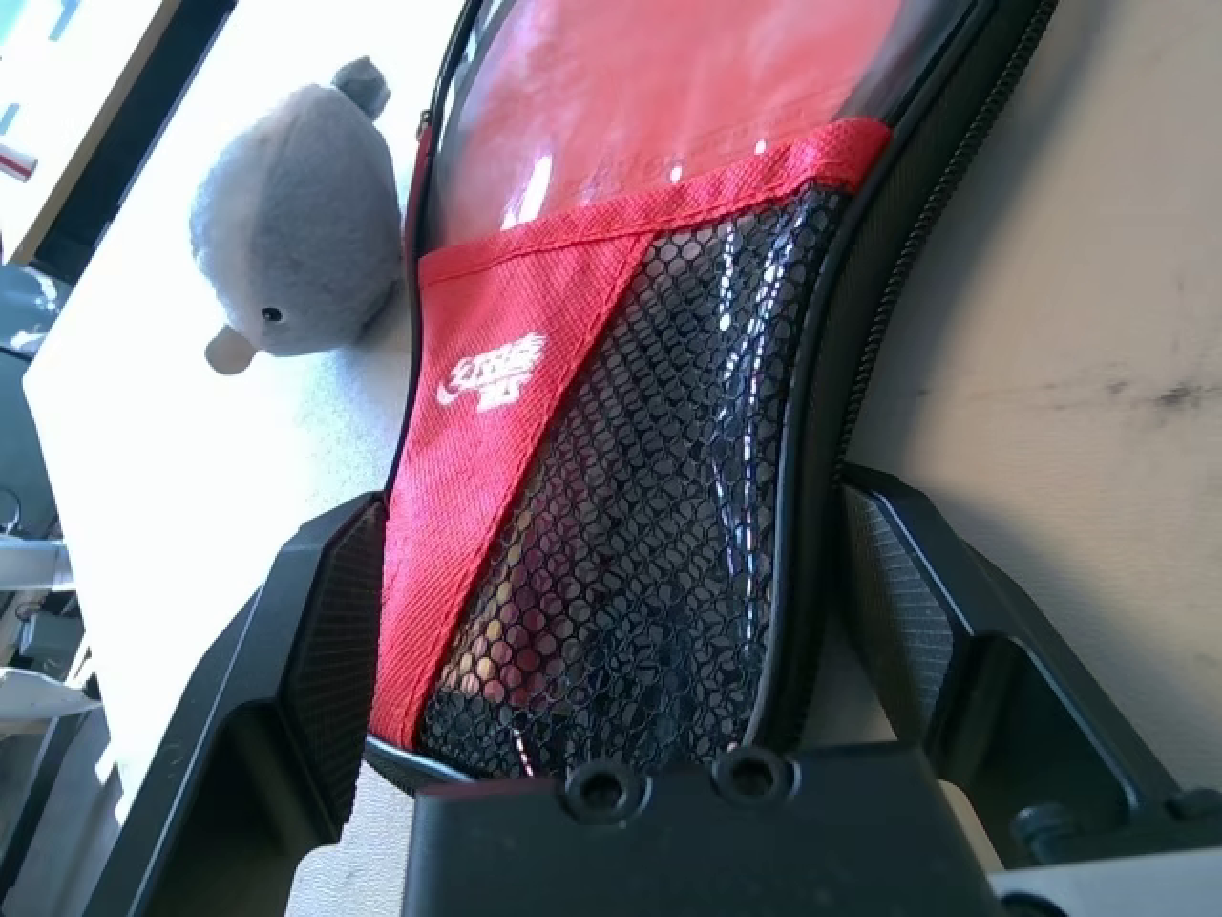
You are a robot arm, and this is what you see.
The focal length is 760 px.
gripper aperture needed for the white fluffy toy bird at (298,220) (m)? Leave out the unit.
0.06

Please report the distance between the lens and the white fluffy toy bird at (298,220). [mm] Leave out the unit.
213

